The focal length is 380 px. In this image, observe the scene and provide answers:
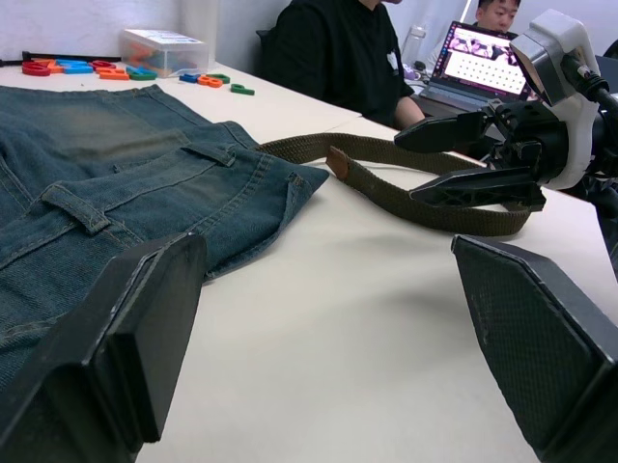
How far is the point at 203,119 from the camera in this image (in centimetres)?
48.1

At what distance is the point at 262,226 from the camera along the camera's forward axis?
279 mm

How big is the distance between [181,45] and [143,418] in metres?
0.71

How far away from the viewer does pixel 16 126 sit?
34.5 cm

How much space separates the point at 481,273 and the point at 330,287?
178 millimetres

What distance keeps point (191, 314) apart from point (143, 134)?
0.35 meters

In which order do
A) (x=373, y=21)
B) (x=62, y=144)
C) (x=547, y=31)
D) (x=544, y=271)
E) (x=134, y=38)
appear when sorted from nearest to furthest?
(x=544, y=271)
(x=547, y=31)
(x=62, y=144)
(x=134, y=38)
(x=373, y=21)

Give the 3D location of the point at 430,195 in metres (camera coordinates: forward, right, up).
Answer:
(0.281, 0.091, 0.025)

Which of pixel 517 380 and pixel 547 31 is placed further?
pixel 547 31

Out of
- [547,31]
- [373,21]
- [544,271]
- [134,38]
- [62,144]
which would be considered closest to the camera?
[544,271]

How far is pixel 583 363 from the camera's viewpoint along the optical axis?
2.26 inches

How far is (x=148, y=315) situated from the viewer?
62mm

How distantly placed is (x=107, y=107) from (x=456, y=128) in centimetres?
37.8

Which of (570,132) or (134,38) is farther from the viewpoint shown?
(134,38)

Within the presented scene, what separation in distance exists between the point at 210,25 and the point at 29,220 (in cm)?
61.2

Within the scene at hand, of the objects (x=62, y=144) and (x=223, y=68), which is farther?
(x=223, y=68)

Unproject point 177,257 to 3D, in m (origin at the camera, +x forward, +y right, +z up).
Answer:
(0.078, -0.027, -0.006)

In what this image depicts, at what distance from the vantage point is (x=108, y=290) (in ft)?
0.21

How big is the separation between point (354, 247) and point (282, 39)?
0.74 metres

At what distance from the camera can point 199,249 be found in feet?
0.32

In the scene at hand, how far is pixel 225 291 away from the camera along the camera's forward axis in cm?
23.9

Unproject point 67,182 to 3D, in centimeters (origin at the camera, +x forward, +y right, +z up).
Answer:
(26.7, -17.1, 3.3)

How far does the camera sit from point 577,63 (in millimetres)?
213
